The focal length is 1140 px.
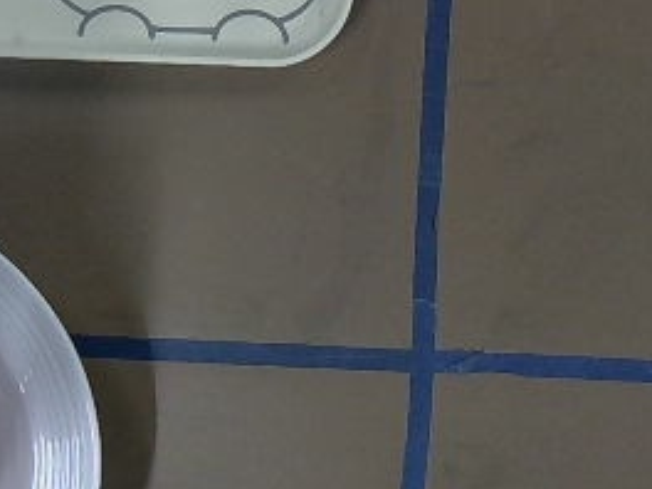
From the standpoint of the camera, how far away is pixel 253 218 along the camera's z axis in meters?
0.491

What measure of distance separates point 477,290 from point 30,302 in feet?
0.613

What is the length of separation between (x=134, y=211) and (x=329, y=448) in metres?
0.133

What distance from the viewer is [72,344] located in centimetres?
49.9

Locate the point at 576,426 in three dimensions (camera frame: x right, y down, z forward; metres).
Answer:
(0.110, 0.079, 0.496)

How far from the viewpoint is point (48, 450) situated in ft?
1.564

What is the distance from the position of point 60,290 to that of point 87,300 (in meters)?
0.012

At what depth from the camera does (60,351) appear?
0.468 metres

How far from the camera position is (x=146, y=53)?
0.483m

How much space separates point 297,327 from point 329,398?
1.36 inches

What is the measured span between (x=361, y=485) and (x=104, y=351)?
4.97 inches

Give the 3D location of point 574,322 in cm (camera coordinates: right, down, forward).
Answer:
(10.8, 3.4, 49.2)

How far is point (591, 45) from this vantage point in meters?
0.481

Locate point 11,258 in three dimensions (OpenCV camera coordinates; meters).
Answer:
(-0.135, 0.006, 0.496)

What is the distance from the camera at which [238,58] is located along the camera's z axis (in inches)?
19.00

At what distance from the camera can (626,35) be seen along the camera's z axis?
0.480 meters

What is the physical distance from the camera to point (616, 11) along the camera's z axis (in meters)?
0.479

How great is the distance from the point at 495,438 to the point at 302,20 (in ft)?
0.651
